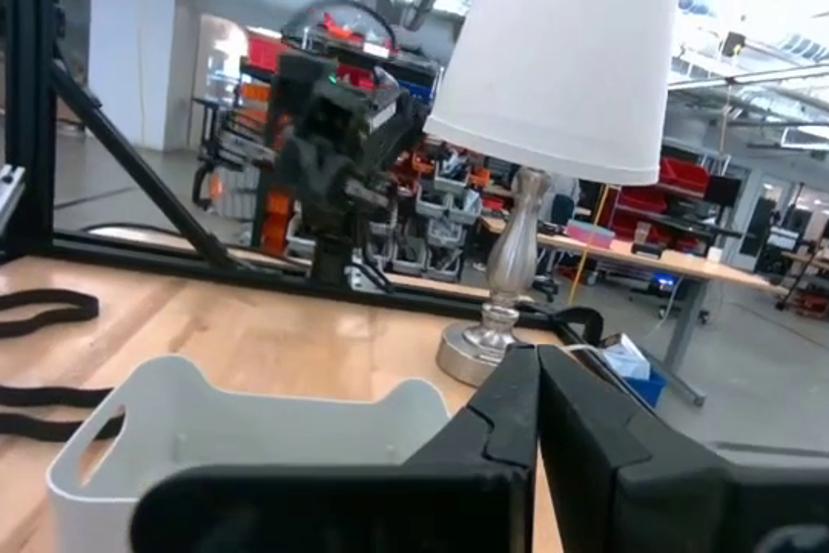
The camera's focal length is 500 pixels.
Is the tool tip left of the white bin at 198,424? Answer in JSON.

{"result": false}

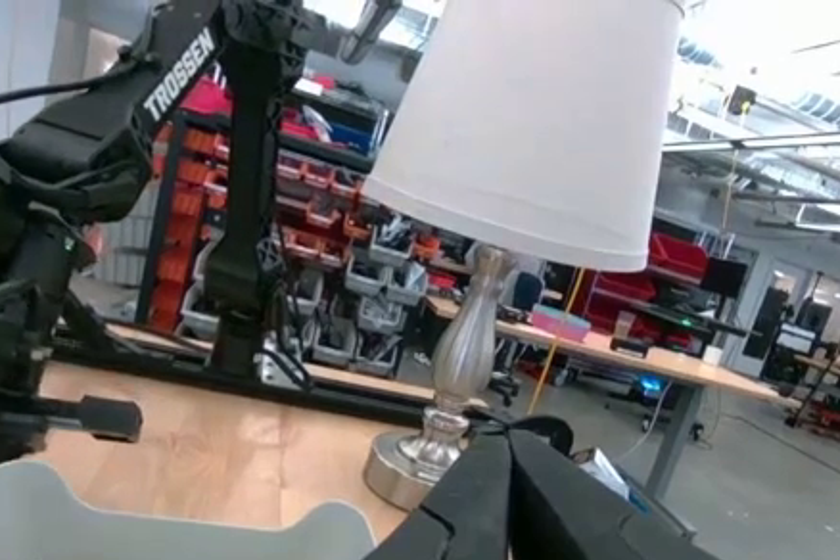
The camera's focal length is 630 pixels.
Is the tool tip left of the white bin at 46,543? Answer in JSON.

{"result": false}

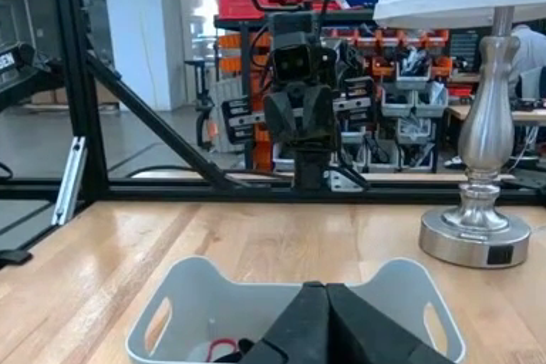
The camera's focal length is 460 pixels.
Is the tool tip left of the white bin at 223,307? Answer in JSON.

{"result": false}

